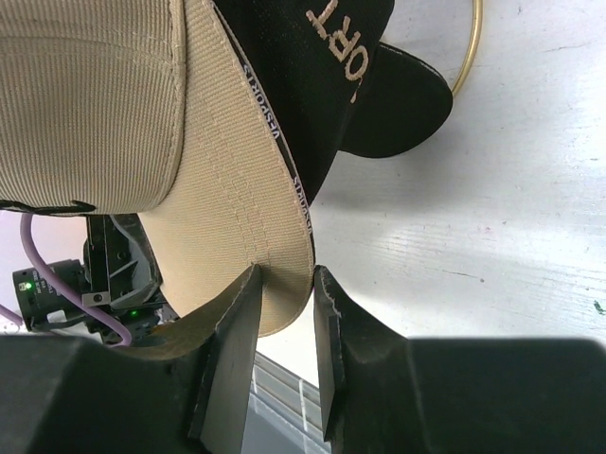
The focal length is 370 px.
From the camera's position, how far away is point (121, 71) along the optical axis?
0.107 metres

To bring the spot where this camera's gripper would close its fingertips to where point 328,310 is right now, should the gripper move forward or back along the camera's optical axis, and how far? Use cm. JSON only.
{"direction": "back", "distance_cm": 5.3}

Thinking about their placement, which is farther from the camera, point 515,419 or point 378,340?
point 378,340

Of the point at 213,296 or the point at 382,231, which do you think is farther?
the point at 382,231

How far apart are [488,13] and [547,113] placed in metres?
0.070

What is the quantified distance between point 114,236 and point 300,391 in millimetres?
267

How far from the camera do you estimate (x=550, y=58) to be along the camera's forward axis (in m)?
0.195

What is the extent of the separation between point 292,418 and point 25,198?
0.405m

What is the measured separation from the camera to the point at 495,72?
0.708 ft

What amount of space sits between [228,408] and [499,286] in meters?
0.206

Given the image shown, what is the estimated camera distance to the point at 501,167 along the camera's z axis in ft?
0.729

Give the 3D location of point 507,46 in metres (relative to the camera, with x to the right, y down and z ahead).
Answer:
(0.116, -0.106, 0.209)

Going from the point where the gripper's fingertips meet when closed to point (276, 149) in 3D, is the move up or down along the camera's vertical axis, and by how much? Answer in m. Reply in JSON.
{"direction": "up", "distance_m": 0.043}

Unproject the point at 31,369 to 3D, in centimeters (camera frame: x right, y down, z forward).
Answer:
(-2.4, 1.2, 3.2)

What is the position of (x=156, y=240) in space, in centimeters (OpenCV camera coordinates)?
(-7.6, 0.4, 19.3)

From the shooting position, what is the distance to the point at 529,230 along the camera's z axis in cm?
21.6

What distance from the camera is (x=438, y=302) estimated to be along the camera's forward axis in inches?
10.58

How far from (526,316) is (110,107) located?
24.3 centimetres

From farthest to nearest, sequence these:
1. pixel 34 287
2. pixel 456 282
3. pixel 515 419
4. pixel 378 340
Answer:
pixel 34 287, pixel 456 282, pixel 378 340, pixel 515 419

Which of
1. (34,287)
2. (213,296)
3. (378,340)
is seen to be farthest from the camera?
(34,287)

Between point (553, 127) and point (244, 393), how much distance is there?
8.11 inches

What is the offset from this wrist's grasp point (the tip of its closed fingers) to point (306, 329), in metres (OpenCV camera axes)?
(0.010, 0.086, 0.244)

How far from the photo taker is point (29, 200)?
13.1 centimetres

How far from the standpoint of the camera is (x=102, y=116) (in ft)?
0.381

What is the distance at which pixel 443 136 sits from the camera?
0.808 ft

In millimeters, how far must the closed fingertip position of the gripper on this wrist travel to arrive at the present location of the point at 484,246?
151

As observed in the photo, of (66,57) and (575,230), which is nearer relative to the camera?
(66,57)
